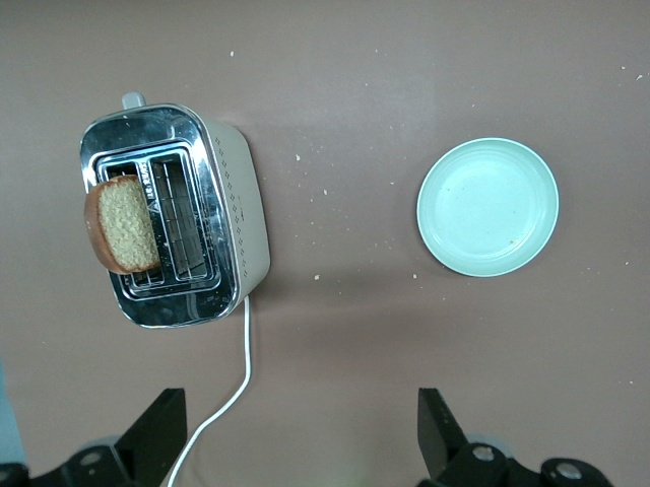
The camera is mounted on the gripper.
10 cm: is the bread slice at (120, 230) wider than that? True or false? false
